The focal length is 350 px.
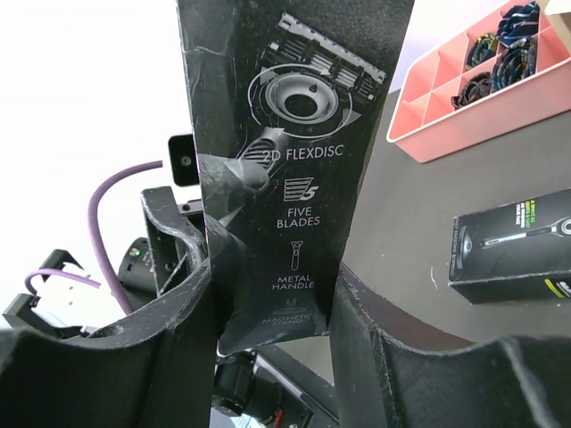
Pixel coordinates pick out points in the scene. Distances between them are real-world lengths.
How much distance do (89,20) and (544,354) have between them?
3.169 ft

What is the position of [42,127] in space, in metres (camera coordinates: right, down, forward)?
(-0.507, -0.185, 0.720)

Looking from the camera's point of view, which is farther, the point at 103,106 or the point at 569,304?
the point at 103,106

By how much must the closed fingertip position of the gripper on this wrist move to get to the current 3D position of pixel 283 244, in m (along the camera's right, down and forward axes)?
(0.003, -0.012, -0.047)

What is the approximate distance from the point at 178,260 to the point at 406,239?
455 millimetres

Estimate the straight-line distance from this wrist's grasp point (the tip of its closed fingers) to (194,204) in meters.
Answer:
0.119

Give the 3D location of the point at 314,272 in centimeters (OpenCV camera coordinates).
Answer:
(0.9, 1.7, 11.0)

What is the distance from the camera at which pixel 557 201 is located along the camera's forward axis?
1.186ft

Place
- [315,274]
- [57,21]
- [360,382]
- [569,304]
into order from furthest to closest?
[57,21]
[569,304]
[315,274]
[360,382]

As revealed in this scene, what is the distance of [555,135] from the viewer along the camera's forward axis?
46.8 cm

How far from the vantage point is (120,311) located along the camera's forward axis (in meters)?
0.375

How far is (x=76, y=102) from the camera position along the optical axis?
2.451ft

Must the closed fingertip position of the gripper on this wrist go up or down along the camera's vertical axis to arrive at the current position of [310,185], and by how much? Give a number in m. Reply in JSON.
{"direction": "up", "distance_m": 0.028}

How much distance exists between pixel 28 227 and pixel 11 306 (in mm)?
400

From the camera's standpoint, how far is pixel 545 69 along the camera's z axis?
18.64 inches

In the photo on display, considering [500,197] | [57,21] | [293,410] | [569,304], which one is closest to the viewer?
[569,304]

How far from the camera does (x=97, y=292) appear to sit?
39.2 centimetres

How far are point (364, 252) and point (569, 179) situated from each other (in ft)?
1.080

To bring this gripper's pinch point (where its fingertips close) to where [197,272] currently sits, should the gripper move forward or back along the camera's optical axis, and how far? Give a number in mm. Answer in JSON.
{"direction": "back", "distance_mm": 27}

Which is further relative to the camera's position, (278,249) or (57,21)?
(57,21)

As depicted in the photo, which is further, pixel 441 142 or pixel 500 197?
pixel 441 142

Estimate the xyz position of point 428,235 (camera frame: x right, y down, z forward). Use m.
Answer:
(0.226, 0.030, 0.551)

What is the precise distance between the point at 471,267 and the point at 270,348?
0.469 m

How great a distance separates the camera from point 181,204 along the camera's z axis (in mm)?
236

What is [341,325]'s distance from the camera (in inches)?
4.28

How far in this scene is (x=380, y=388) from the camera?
0.067 metres

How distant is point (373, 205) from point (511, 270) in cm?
37.0
